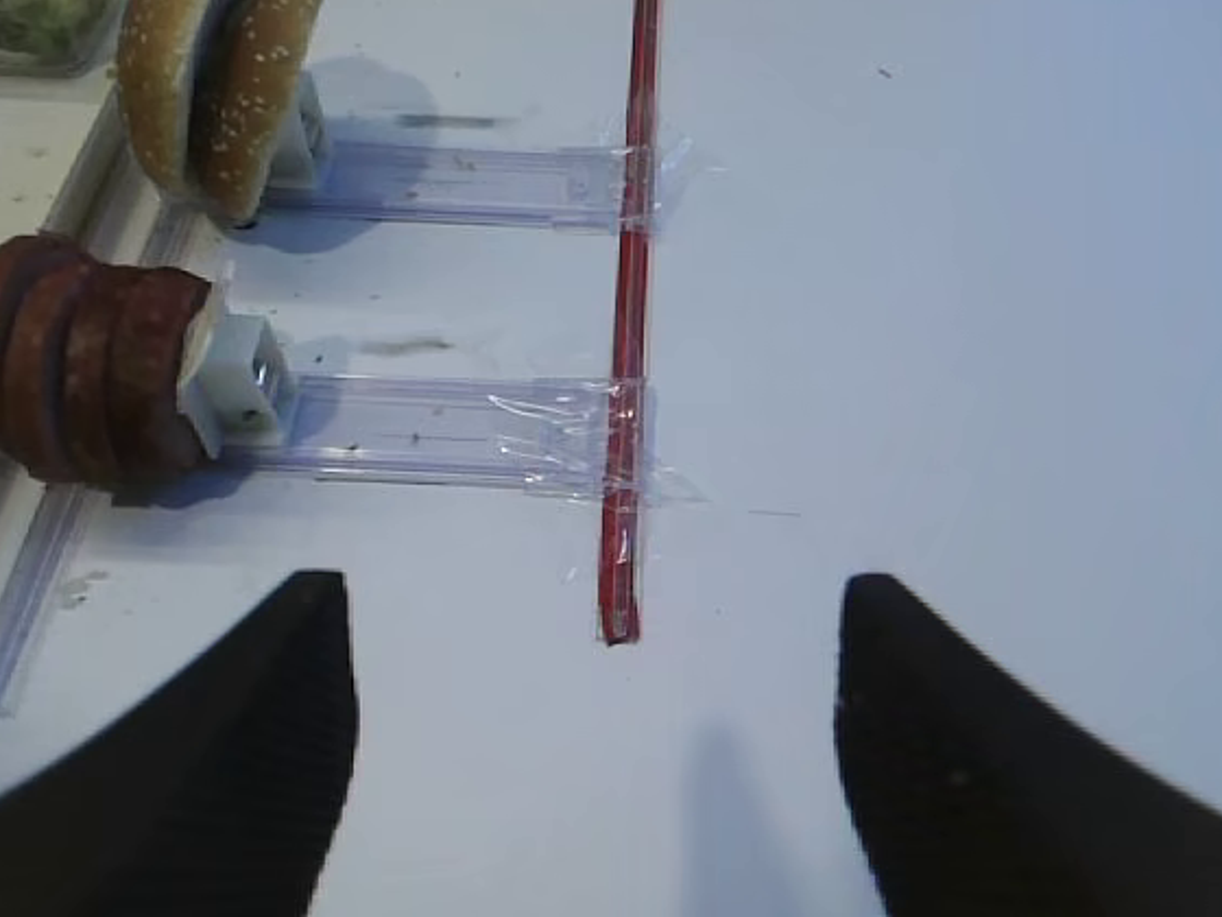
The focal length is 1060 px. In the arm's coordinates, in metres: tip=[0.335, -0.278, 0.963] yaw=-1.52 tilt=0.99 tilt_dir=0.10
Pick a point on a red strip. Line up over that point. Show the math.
Red strip: pixel (631, 306)
Where the gripper would land: (643, 902)
Error right in the picture ≈ 0.000 m
Error up in the picture ≈ 0.184 m
Picture right, in the arm's axes = (cos(yaw), sin(yaw)) = (cos(-1.52), sin(-1.52)) = (0.051, -0.999)
Picture up, in the arm's axes = (-sin(yaw), cos(yaw)) = (0.999, 0.051)
Move = error right × picture right + error up × picture up = 0.000 × (0.051, -0.999) + 0.184 × (0.999, 0.051) = (0.184, 0.009) m
Target = tip + move = (0.335, -0.278) + (0.184, 0.009) = (0.519, -0.269) m
Length of the move = √(0.184² + 0.009²) = 0.184 m
Already lined up (within 0.02 m)? 0.184 ≥ 0.02, so no
